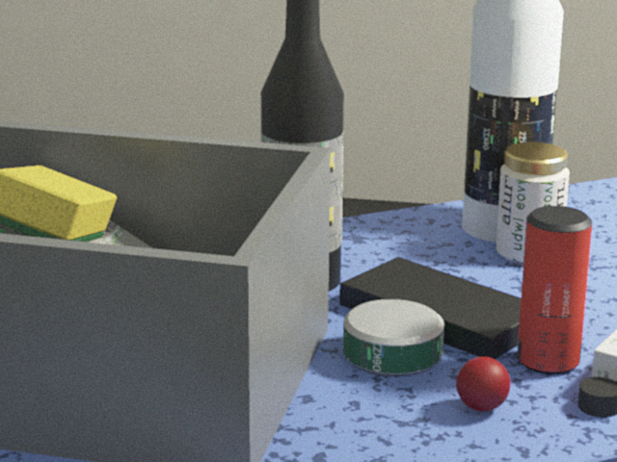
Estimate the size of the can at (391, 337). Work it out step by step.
Physical size ≈ 8.3 cm
Edges: (343, 337), (442, 337)
Size in pixels = 442 - 343 = 99 px
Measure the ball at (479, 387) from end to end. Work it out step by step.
Physical size ≈ 4.1 cm
Edges: (464, 403), (502, 365)
Size in pixels = sqrt((502 - 464)^2 + (403 - 365)^2) = 54 px
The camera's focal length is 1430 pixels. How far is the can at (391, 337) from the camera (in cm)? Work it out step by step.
Distance from the camera = focal length * physical size / size in pixels = 1430 * 8.3 / 99 = 119.9 cm
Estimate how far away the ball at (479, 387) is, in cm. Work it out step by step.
Distance from the camera = focal length * physical size / size in pixels = 1430 * 4.1 / 54 = 108.6 cm
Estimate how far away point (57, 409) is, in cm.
104.5
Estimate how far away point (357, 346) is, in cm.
118.5
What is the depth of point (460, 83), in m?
3.69
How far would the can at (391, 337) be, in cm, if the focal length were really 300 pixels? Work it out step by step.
Distance from the camera = focal length * physical size / size in pixels = 300 * 8.3 / 99 = 25.2 cm
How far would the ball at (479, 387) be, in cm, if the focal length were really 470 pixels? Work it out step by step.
Distance from the camera = focal length * physical size / size in pixels = 470 * 4.1 / 54 = 35.7 cm
